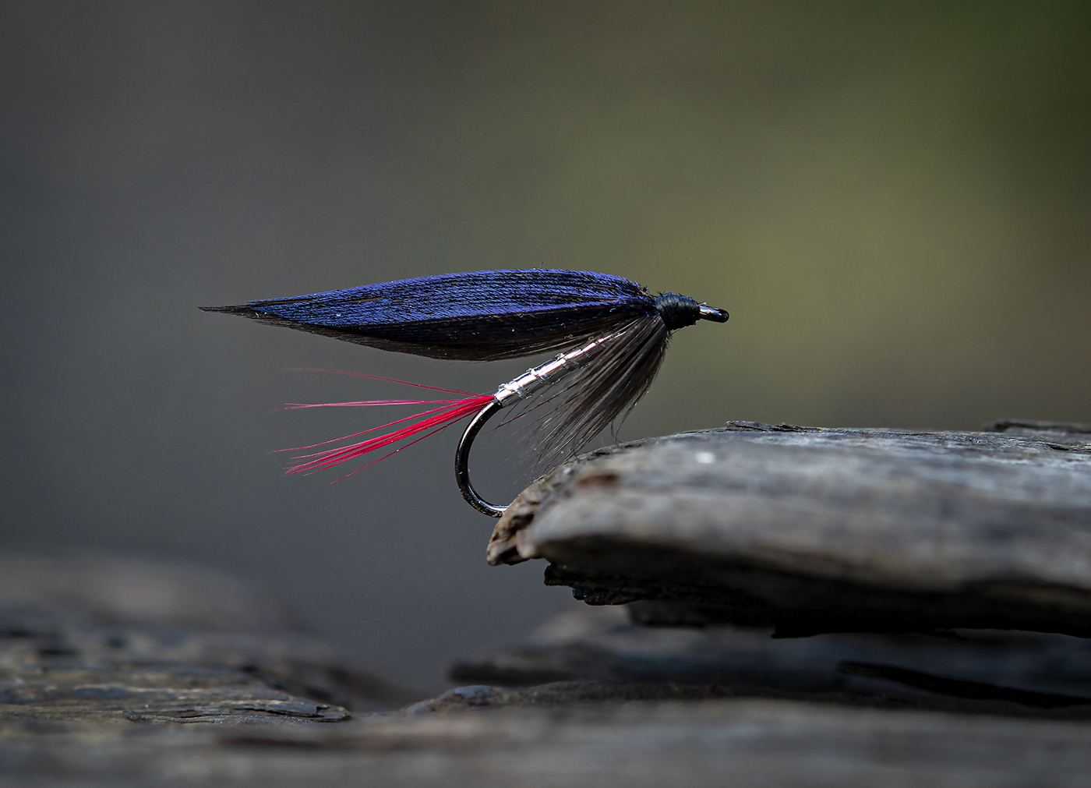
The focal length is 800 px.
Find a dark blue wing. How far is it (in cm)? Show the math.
Location: (466, 311)
Opposite edges: (214, 308), (652, 305)
Span in pixels = √((652 − 214)² + (308 − 305)²) = 438 px
Physical span ≈ 3.7 cm
Distance = focal length × physical span ÷ span in pixels = 800 × 3.7 ÷ 438 = 6.8 cm
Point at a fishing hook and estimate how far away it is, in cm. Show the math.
Location: (527, 390)
Opposite edges: (455, 466), (673, 294)
Span in pixels = √((673 − 455)² + (466 − 294)²) = 278 px
Physical span ≈ 2.4 cm
Distance = focal length × physical span ÷ span in pixels = 800 × 2.4 ÷ 278 = 6.9 cm
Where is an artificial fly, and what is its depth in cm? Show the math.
Location: (496, 330)
Opposite edges: (203, 308), (727, 316)
Span in pixels = √((727 − 203)² + (316 − 308)²) = 524 px
Physical span ≈ 4.5 cm
Distance = focal length × physical span ÷ span in pixels = 800 × 4.5 ÷ 524 = 6.9 cm
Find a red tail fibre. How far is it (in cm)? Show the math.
Location: (392, 436)
Opposite edges: (285, 471), (490, 397)
Span in pixels = √((490 − 285)² + (471 − 397)²) = 218 px
Physical span ≈ 1.9 cm
Distance = focal length × physical span ÷ span in pixels = 800 × 1.9 ÷ 218 = 7.0 cm
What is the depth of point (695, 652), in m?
0.073
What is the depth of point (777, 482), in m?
0.045
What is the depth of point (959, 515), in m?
0.043
